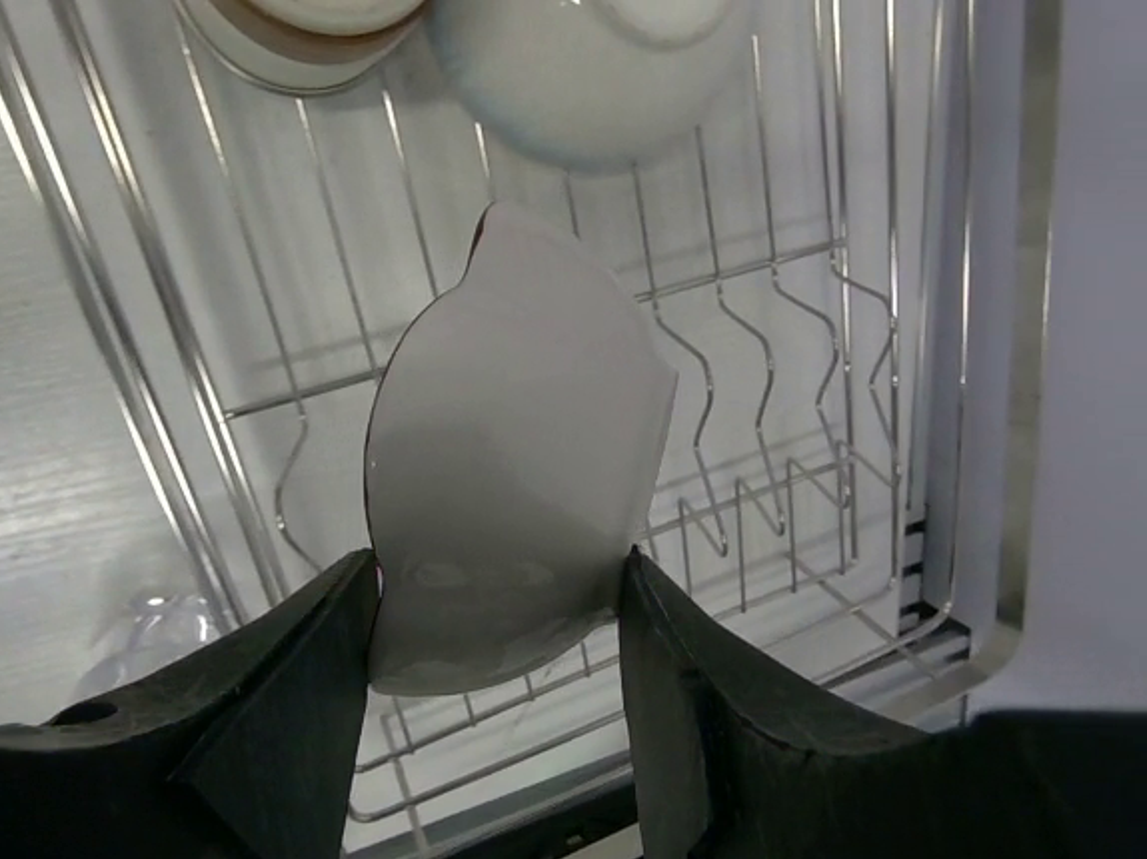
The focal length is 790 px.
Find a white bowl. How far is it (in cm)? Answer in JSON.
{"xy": [590, 84], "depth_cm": 24.0}
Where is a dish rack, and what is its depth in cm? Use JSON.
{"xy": [256, 238], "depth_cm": 29.3}
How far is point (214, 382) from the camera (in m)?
0.303
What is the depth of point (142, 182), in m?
0.274
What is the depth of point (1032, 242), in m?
0.286
